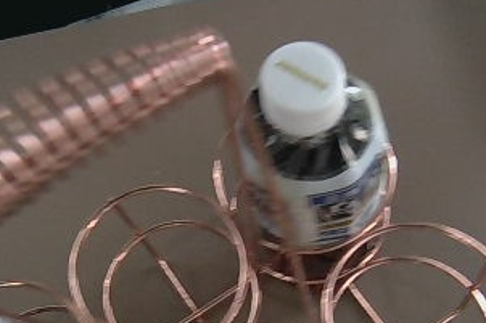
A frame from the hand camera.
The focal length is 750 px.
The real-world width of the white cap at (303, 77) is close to 30 mm.
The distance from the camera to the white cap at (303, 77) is 266 mm.
